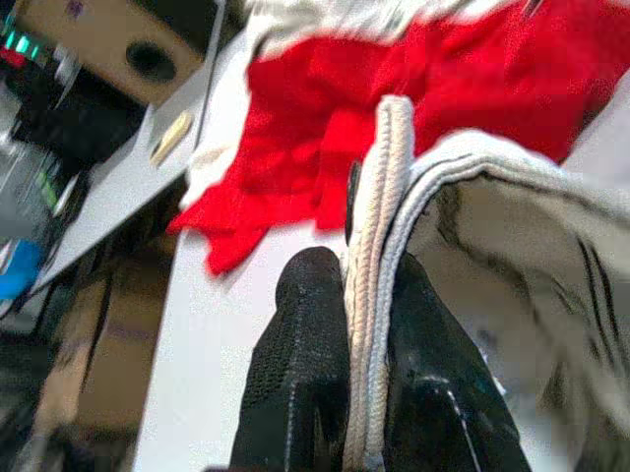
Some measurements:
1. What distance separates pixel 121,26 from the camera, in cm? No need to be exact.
86 centimetres
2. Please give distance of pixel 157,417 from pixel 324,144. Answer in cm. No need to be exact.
39 centimetres
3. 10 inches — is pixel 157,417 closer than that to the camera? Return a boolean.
false
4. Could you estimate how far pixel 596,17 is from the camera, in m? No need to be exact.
0.26 metres
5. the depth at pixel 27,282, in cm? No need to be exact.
115 centimetres
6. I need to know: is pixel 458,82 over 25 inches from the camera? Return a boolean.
false
